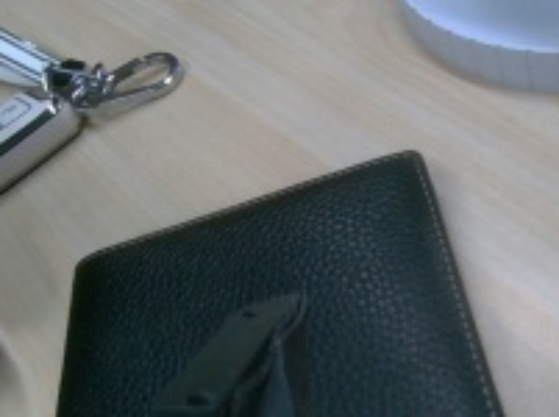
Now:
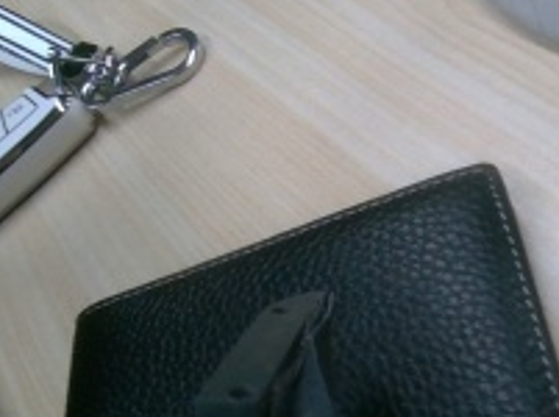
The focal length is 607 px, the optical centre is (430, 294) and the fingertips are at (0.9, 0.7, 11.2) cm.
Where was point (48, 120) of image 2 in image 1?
[40, 120]
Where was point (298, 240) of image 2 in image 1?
[259, 207]
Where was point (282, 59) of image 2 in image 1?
[251, 80]
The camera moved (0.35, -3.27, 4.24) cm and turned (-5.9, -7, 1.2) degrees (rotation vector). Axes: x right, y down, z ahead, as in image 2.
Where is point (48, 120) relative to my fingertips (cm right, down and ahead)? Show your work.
In image 1: (40, 120)
Lens distortion: small
With the camera's turn undone = (40, 120) rotated by (5.9, 7, -1.2) degrees = (123, 72)
Shift in x = 123 − 48 = 75 px
Pixels from centre = 123 − 430 = -307 px
Depth = (focal length × move right − pixels from centre × move ahead) ÷ shift = (607 × 0.35 − (-307) × 4.24) ÷ 75 = (212.45 − (-1301.68)) ÷ 75 = 1514.13 ÷ 75 = 20.2 cm
Right of the camera ≈ -12.9 cm
Down from the camera ≈ -5.8 cm
Offset = (right, down, depth) − fingertips = (-12.9, -5.8, 20.2) − (0.9, 0.7, 11.2) = (-13.8, -6.5, 9.0) cm
Between the fingers? no
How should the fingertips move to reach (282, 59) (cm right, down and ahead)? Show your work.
In image 1: (251, 80)
Lens distortion: small
With the camera's turn undone = (251, 80) rotated by (5.9, 7, -1.2) degrees = (318, 17)
Shift in y = 17 − 59 = -42 px
Pixels from centre = 17 − 294 = -277 px
Depth = (focal length × move down − pixels from centre × move ahead) ÷ shift = (607 × (-3.27) − (-277) × 4.24) ÷ (-42) = (-1984.89 − (-1174.48)) ÷ (-42) = -810.41 ÷ (-42) = 19.3 cm
Right of the camera = (x − centre x) × depth ÷ focal length = (282 − 430) × 19.3 ÷ 607 = -4.7 cm
Down from the camera = (y − centre y) × depth ÷ focal length = (59 − 294) × 19.3 ÷ 607 = -7.5 cm
Offset = (right, down, depth) − fingertips = (-4.7, -7.5, 19.3) − (0.9, 0.7, 11.2) = (-5.6, -8.2, 8.1) cm
Between the fingers? no
